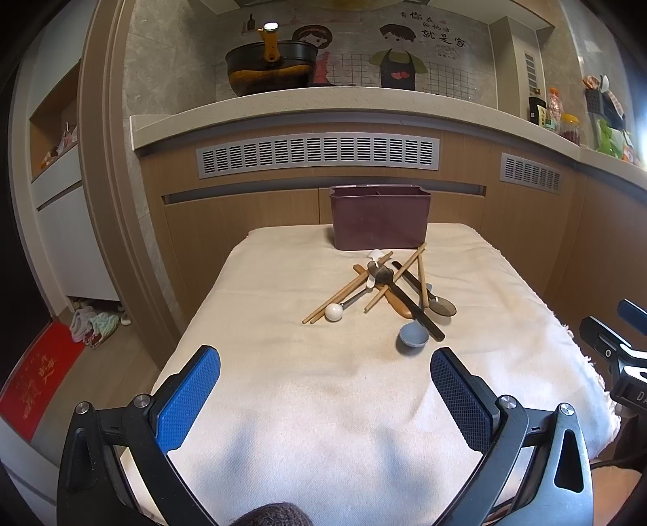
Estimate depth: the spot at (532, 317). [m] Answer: 0.260 m
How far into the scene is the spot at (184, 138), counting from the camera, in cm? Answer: 49.5 cm
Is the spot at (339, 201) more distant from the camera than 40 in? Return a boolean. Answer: false
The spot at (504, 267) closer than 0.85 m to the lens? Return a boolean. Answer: true
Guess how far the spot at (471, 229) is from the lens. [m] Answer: 0.533 m
